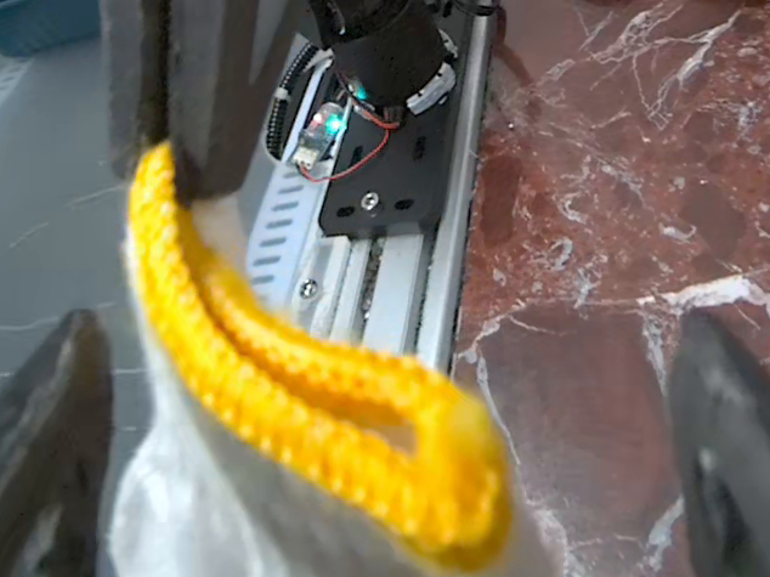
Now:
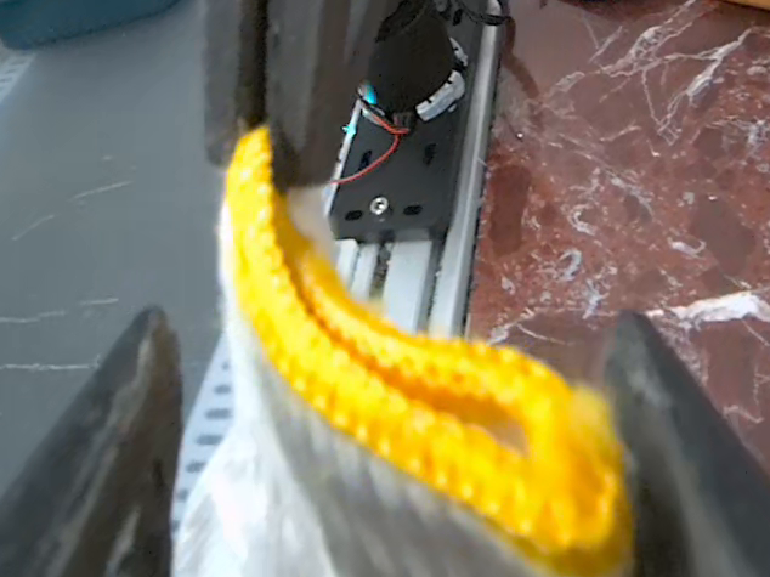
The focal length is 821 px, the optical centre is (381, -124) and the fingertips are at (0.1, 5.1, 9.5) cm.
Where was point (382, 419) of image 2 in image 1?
[284, 429]
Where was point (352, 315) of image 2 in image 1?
[263, 324]
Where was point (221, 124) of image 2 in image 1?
[125, 141]
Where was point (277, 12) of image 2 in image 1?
[178, 31]
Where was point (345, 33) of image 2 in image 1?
[252, 48]
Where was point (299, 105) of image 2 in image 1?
[200, 122]
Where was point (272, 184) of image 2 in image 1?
[175, 201]
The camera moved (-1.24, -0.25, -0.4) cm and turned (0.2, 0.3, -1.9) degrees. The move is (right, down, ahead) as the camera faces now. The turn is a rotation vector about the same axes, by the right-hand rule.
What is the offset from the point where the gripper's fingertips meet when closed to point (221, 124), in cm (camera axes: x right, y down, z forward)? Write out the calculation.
Match in image 1: (125, 141)
Lens distortion: small
With the camera's turn undone = (125, 141) rotated by (-0.2, -0.3, 1.9) degrees = (111, 136)
Disparity in x = 111 - 221 = -110 px
Pixels from centre = 111 - 381 = -270 px
Depth = (focal length · move right - pixels from centre · move ahead) / disparity = (821 · (-1.24) - (-270) · (-0.4)) / (-110) = (-1018.04 - 108) / (-110) = -1126.04 / (-110) = 10.2 cm
Right of the camera ≈ -2.0 cm
Down from the camera ≈ 2.9 cm
From the fingertips = (right, down, depth) - fingertips = (-2.0, 2.9, 10.2) - (0.1, 5.1, 9.5) = (-2.1, -2.2, 0.7) cm
Between the fingers? no
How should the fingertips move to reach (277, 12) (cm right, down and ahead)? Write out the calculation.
Match in image 1: (178, 31)
Lens distortion: small
With the camera's turn undone = (178, 31) rotated by (-0.2, -0.3, 1.9) degrees = (168, 27)
Disparity in x = 168 - 277 = -109 px
Pixels from centre = 168 - 381 = -213 px
Depth = (focal length · move right - pixels from centre · move ahead) / disparity = (821 · (-1.24) - (-213) · (-0.4)) / (-109) = (-1018.04 - 85.2) / (-109) = -1103.24 / (-109) = 10.1 cm
Right of the camera = (x - centre x) · depth / focal length = (277 - 381) · 10.1 / 821 = -1.3 cm
Down from the camera = (y - centre y) · depth / focal length = (12 - (-124)) · 10.1 / 821 = 1.7 cm
From the fingertips = (right, down, depth) - fingertips = (-1.3, 1.7, 10.1) - (0.1, 5.1, 9.5) = (-1.4, -3.4, 0.6) cm
Between the fingers? no
